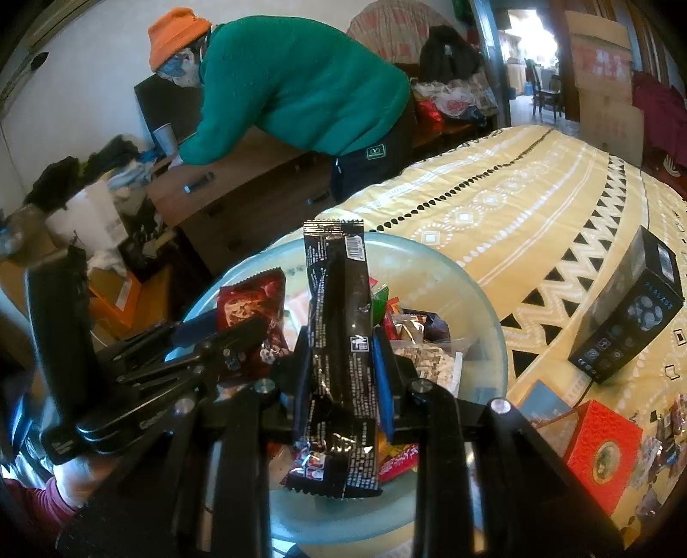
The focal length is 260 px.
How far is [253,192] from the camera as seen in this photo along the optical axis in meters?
1.033

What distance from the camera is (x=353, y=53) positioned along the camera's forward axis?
0.461m

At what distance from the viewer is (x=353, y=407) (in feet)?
0.304

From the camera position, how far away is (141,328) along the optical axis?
0.648 meters

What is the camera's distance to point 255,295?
18.8 centimetres

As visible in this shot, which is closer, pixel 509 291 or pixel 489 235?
pixel 509 291

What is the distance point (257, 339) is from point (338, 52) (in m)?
0.616

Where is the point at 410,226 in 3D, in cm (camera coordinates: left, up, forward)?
(-14.3, 9.3, 51.2)

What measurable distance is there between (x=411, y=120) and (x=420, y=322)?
0.606 metres

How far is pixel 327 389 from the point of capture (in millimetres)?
94

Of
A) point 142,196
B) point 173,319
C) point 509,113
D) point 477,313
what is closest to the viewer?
point 477,313

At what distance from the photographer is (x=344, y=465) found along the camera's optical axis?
79 millimetres

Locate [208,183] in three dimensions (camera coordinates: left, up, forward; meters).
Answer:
(0.430, 0.295, 0.755)

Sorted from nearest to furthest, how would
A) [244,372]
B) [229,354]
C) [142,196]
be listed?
[229,354] < [244,372] < [142,196]

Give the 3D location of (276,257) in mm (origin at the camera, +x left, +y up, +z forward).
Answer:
(86, 21, 356)

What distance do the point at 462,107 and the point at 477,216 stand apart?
1399 mm

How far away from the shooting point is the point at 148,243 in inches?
35.10

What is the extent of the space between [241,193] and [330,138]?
56.1 cm

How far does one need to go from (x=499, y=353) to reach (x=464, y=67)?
200.4cm

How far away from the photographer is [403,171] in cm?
66.7

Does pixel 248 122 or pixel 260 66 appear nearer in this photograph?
pixel 260 66

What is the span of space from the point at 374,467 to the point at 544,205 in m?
0.630

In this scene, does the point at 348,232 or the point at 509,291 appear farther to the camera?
the point at 509,291
